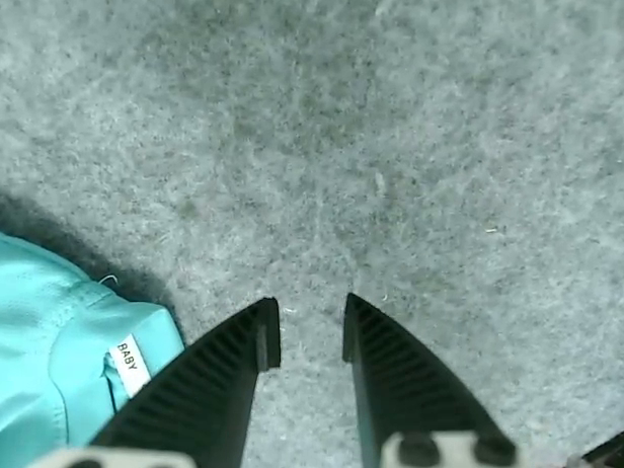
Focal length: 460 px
If I'm looking through this camera, how far away is the teal shirt near [46, 346] in cm? Just the number.
Answer: 15.6
Distance of the spot at pixel [199, 355] from the lens in cm? Just the number.
Answer: 10.5
Pick the nearer of the spot at pixel [377, 382] and the spot at pixel [139, 228].
Answer: spot at pixel [377, 382]
How far does the camera sit from the spot at pixel [489, 165] in cm? Just the number.
Answer: 16.2
Estimate depth: the spot at pixel [523, 431]. Measure in cm. Just the number.
Answer: 23.4
Need depth of the spot at pixel [322, 207] from the camera. Measure in cm. Just the number.
Answer: 16.6
Not the pixel distance, the real one: how far is the spot at pixel [377, 382] from the teal shirt near [46, 346] in cm? Just the number.
Answer: 12.1
